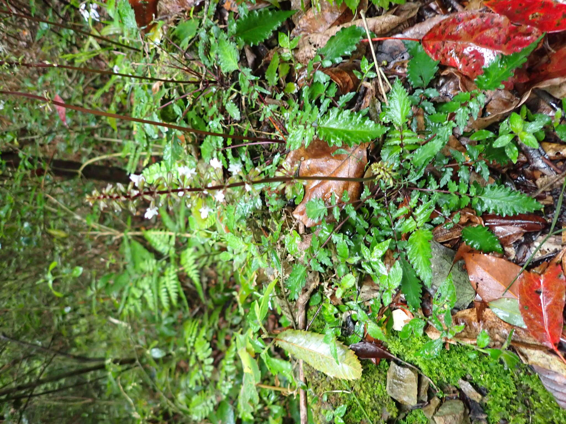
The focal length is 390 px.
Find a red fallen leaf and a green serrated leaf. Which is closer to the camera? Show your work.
Red fallen leaf: at (475, 40), depth ≈ 29.5 cm
Green serrated leaf: at (320, 353), depth ≈ 34.7 cm
Comparison: 29.5 < 34.7
Answer: red fallen leaf
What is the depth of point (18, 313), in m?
0.60
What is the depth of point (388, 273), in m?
0.31
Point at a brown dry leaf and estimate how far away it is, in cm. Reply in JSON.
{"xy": [491, 329], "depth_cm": 29.8}
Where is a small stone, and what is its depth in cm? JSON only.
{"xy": [402, 384], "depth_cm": 32.1}
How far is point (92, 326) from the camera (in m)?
0.68
